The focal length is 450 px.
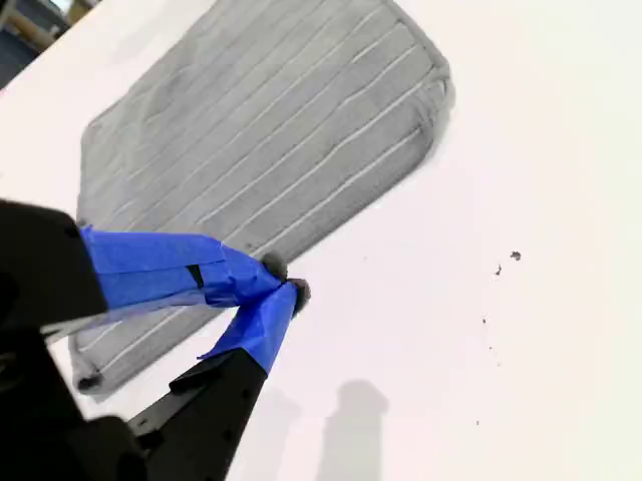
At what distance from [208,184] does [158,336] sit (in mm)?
99

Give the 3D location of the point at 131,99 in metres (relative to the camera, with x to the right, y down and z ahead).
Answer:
(-0.169, -0.123, 0.399)

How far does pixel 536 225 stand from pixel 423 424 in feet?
0.28

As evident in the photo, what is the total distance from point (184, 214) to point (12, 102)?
16.42 inches

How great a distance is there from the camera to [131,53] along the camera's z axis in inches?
17.20

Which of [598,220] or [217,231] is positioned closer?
[598,220]

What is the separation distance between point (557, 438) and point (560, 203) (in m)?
0.08

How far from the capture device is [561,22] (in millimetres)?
200

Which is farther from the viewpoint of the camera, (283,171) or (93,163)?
(93,163)

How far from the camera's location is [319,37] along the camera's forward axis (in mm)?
288

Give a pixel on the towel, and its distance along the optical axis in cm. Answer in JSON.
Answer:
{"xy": [262, 131], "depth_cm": 28.4}

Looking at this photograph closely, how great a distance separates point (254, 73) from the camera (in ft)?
1.02

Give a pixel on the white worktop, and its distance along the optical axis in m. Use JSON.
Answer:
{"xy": [542, 150], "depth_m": 0.184}

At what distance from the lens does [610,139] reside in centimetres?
17.1

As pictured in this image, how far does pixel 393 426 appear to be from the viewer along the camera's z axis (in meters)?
0.17

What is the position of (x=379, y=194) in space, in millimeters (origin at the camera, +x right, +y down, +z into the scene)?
(27, -22, 219)

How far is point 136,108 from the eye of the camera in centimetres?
38.6

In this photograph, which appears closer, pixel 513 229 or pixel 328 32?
pixel 513 229

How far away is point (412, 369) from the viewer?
17.9cm
